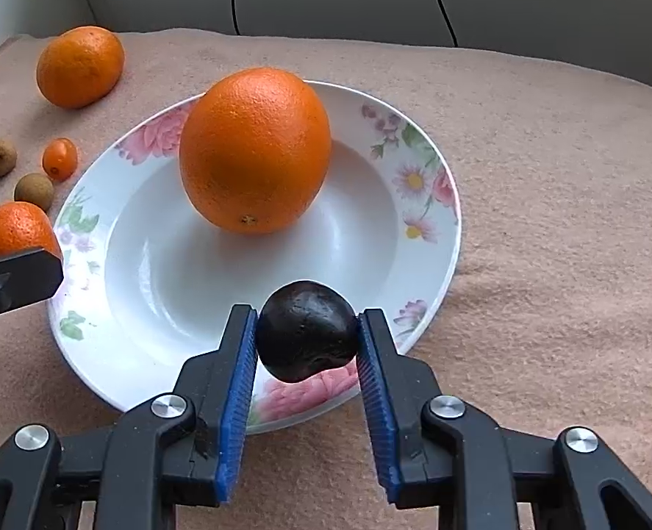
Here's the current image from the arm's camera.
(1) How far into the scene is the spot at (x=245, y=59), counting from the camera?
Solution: 29.7 cm
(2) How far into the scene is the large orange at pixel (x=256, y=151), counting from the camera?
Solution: 16.0 cm
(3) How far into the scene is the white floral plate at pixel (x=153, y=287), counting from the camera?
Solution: 19.2 cm
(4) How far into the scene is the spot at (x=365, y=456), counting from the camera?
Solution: 14.8 cm
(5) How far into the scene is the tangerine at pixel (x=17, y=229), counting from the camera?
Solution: 13.2 cm
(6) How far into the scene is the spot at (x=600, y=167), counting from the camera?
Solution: 21.0 cm
